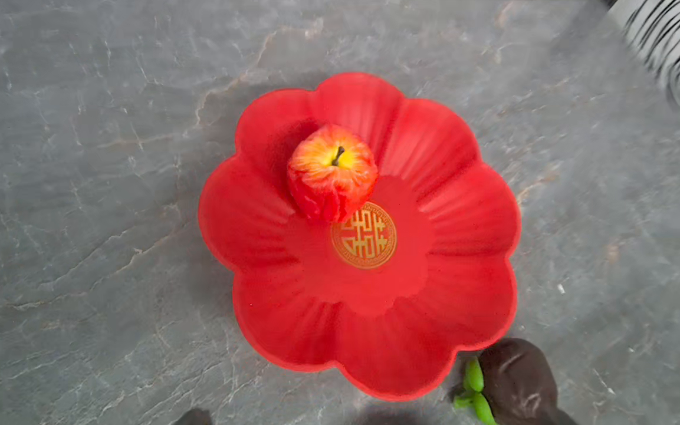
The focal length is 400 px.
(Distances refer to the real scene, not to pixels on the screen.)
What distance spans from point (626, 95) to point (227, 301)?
0.57 meters

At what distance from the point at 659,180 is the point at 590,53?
0.20 metres

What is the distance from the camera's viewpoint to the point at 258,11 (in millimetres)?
438

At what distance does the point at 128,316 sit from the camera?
29.5 cm

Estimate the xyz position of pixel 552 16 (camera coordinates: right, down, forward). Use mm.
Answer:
(319, -274, 555)

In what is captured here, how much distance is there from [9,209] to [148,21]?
20.3 centimetres

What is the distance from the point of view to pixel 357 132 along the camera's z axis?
1.222 ft

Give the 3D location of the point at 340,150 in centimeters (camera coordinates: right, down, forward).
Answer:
(0.2, -4.4, 29.8)

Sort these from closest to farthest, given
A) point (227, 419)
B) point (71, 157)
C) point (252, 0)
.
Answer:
point (227, 419), point (71, 157), point (252, 0)

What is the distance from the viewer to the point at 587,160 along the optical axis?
1.463 feet

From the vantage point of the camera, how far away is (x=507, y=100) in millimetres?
460

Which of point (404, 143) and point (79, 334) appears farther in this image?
point (404, 143)

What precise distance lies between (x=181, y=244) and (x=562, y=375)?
33.5cm

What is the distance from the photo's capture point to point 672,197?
1.471 ft

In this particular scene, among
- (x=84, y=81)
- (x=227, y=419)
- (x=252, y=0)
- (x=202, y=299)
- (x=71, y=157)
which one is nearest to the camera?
(x=227, y=419)

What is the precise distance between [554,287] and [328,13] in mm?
373

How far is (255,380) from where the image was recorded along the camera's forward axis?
292 mm

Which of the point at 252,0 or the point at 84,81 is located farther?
the point at 252,0

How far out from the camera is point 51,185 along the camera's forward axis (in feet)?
1.06

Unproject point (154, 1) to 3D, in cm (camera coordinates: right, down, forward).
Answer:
(-18.6, -20.1, 41.6)

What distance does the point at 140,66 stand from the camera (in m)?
0.38

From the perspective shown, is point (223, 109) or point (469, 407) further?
point (223, 109)

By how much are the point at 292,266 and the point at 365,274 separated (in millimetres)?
62
